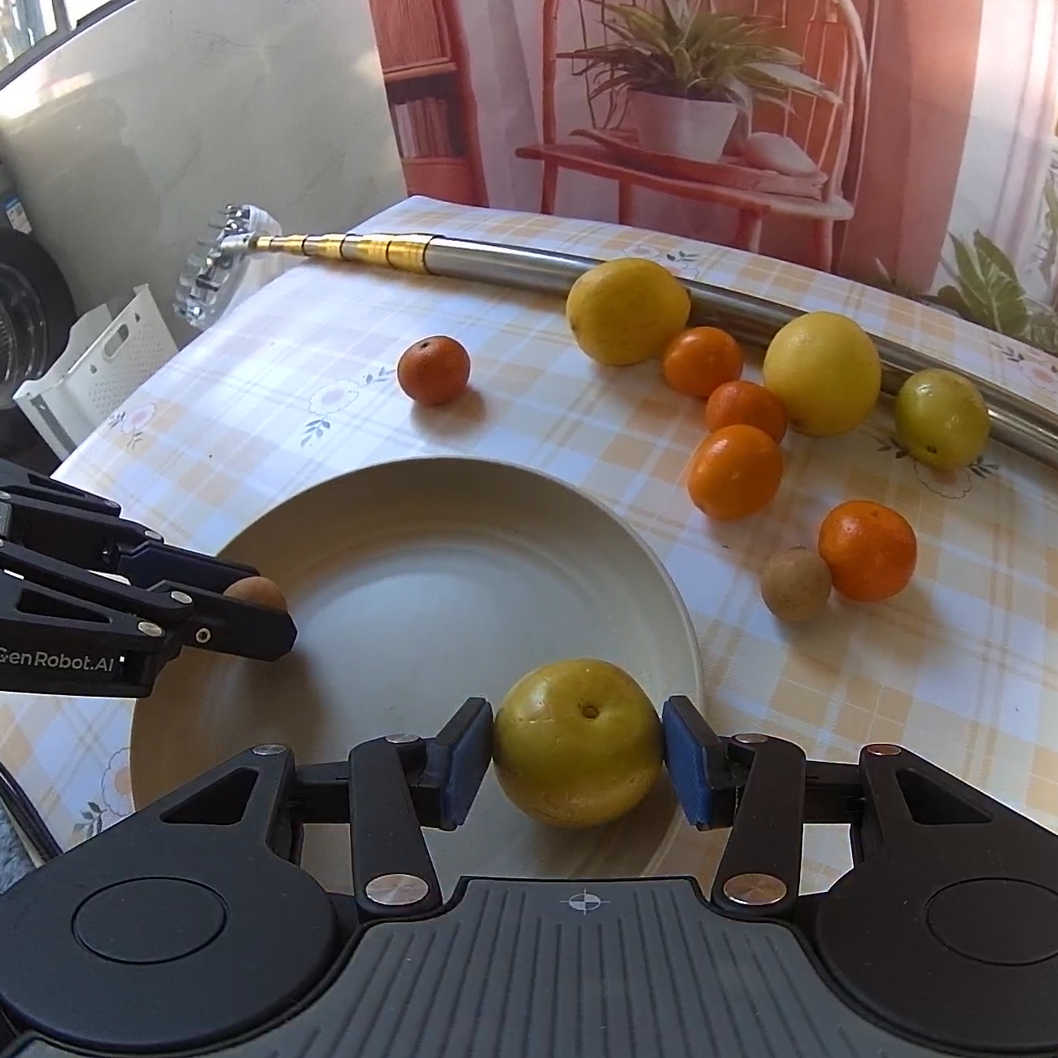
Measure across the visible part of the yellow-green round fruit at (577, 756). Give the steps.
True size ≈ 3.9 cm
Edge pixels: (572, 658), (582, 828)
Size in pixels = √((582 − 572)² + (828 − 658)²) = 170 px
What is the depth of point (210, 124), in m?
0.804
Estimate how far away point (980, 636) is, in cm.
19.9
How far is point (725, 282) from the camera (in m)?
0.365
